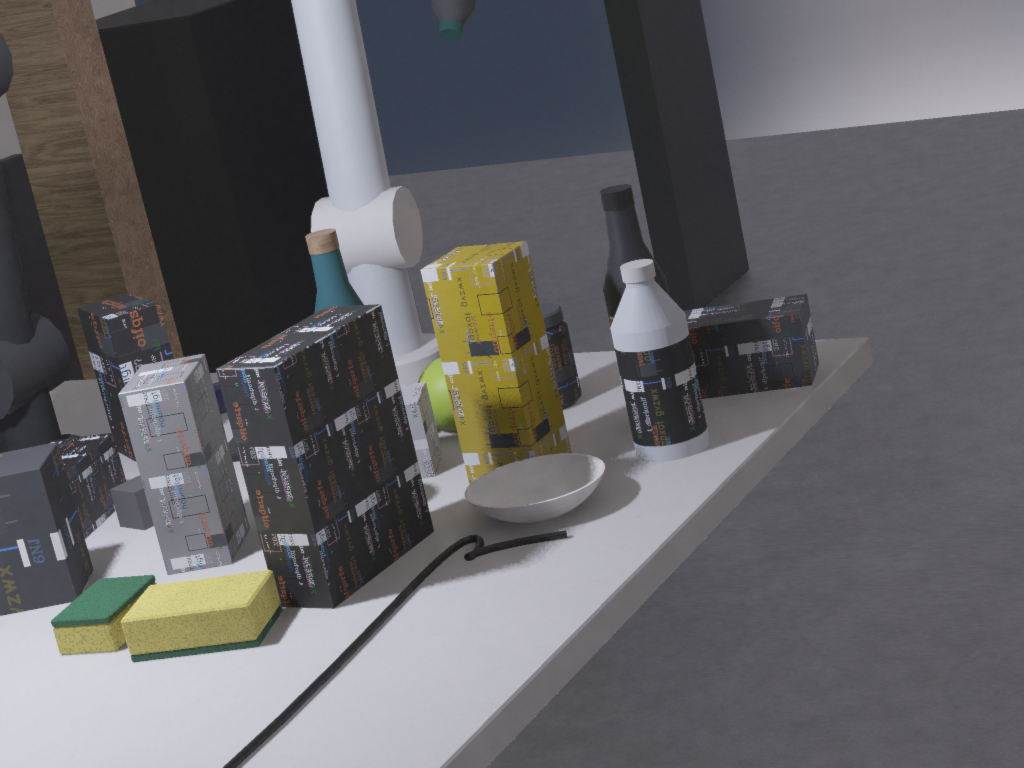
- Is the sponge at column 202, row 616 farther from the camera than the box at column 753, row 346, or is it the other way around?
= box
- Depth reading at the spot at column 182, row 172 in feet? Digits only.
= 14.9
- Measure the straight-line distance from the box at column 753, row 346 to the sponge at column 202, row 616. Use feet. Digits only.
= 2.1
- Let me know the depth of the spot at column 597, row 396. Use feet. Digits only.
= 7.2
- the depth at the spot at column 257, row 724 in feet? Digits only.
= 5.2
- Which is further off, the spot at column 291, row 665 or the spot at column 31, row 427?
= spot at column 31, row 427
